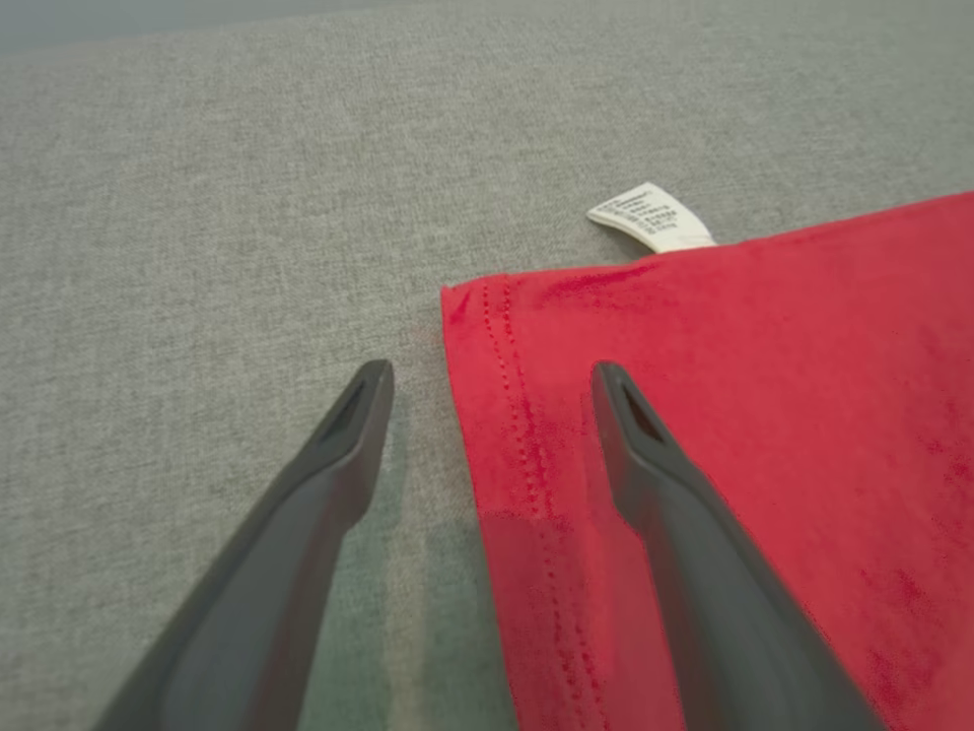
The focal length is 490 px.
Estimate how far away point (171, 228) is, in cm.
13.9
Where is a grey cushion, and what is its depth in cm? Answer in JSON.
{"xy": [81, 305], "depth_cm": 12.7}
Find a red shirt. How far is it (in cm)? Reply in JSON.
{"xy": [791, 406], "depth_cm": 12.1}
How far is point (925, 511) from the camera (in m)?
0.110
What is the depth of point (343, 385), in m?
0.120
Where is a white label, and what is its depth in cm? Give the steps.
Position in the image: (652, 217)
Edge pixels: (613, 198), (708, 246)
Size in pixels = √((708 - 613)² + (246 - 198)²) = 106 px
Physical size ≈ 3.1 cm
Depth = focal length × physical size / size in pixels = 490 × 3.1 / 106 = 14.3 cm
